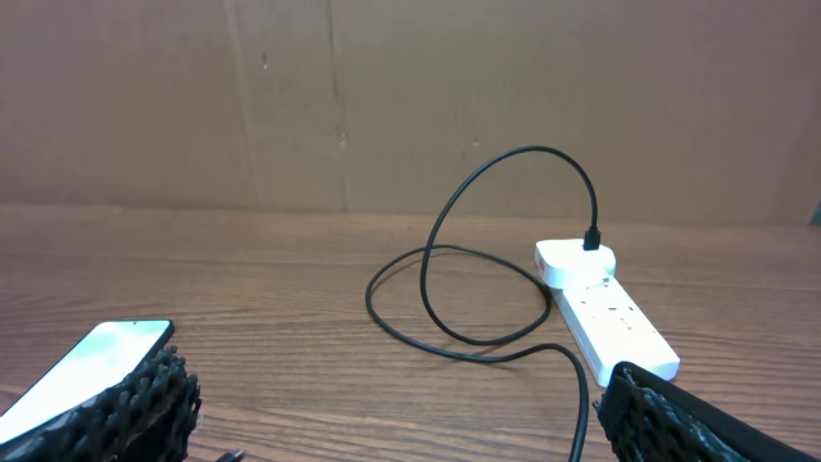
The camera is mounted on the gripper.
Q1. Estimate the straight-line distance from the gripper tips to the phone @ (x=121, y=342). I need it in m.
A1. 0.382 m.

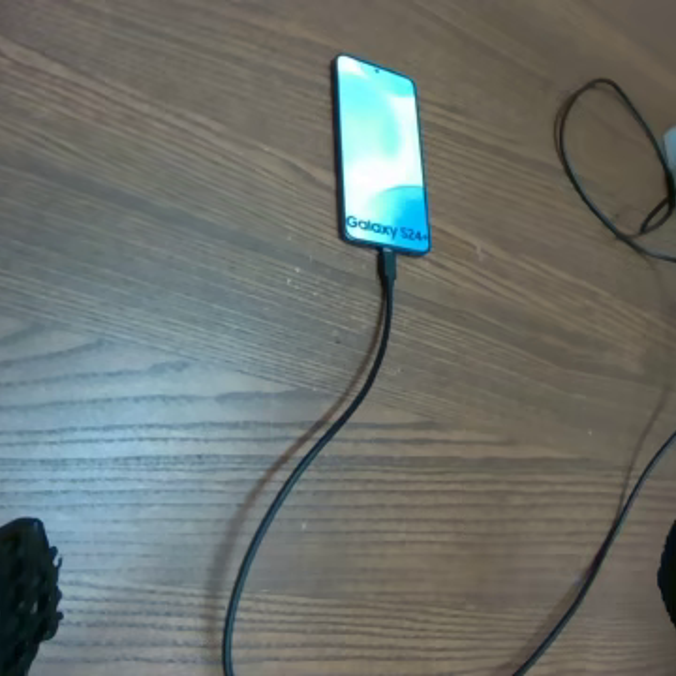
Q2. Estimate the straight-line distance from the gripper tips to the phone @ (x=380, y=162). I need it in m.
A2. 0.401 m.

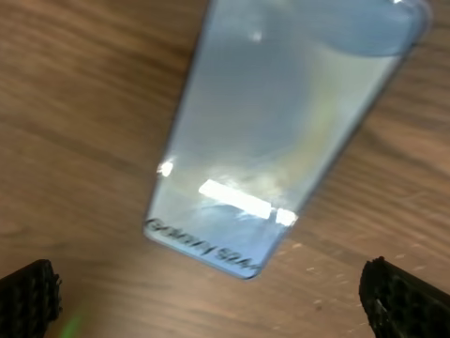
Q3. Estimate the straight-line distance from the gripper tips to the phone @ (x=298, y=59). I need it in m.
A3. 0.094 m.

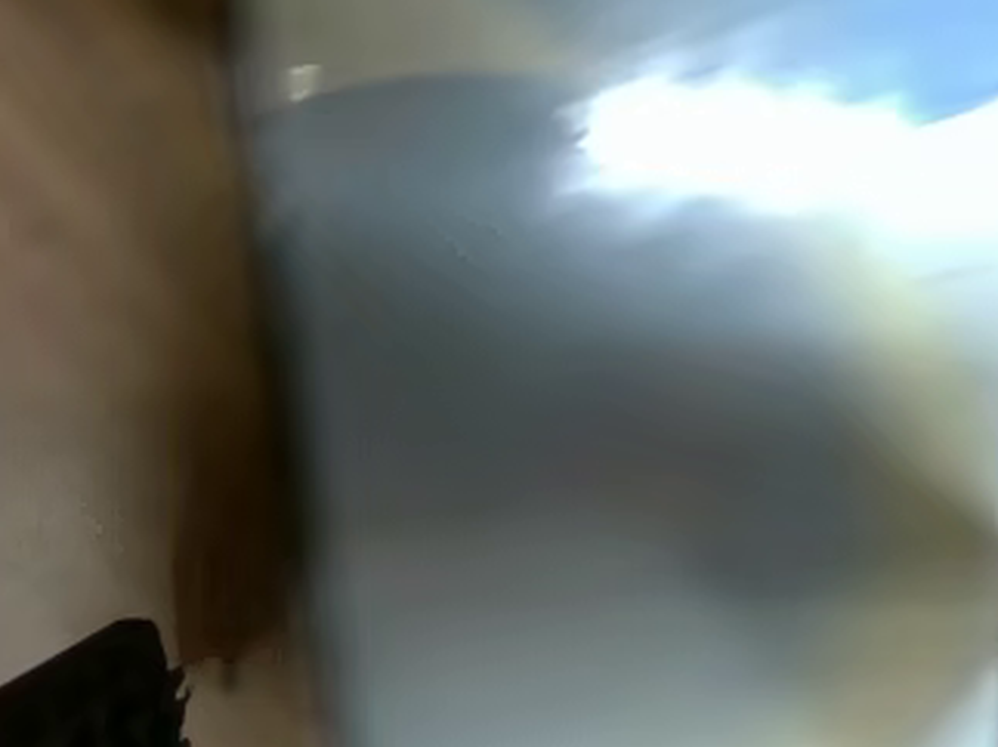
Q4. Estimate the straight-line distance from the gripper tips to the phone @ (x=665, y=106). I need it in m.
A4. 0.055 m.

